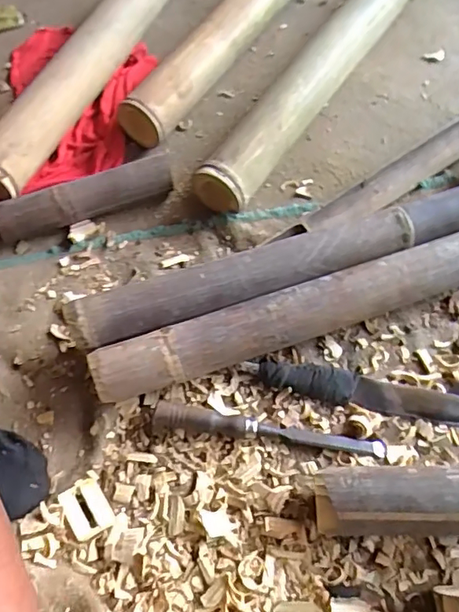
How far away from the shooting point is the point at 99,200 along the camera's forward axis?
626 millimetres

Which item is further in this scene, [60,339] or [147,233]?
[147,233]

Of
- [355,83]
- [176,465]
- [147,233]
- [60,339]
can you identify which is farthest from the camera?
[355,83]

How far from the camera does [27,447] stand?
1.679 ft

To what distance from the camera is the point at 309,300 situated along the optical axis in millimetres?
534

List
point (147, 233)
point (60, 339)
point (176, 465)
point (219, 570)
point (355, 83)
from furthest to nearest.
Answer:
point (355, 83), point (147, 233), point (60, 339), point (176, 465), point (219, 570)

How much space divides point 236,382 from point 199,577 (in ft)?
0.66

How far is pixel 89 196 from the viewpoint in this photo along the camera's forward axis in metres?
0.62

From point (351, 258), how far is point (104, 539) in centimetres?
39.5

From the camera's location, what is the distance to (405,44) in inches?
30.74

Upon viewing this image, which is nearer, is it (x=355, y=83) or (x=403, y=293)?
(x=403, y=293)

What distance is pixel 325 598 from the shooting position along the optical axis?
1.495ft

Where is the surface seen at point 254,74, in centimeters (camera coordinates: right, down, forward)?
(3.6, -34.5, 76.6)

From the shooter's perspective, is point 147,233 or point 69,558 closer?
point 69,558

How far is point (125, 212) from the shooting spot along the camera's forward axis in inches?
26.05

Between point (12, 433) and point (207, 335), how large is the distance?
0.24m

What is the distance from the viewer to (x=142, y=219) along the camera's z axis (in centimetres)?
65.9

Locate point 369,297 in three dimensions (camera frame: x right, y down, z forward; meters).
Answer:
(0.151, -0.008, 0.545)

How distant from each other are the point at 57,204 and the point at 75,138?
0.15 metres

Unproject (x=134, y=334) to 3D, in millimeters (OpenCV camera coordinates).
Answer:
(-102, 31, 529)

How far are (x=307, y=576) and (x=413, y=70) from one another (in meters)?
0.70

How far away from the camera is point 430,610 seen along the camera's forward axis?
45.5cm

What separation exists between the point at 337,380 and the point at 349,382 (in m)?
0.01
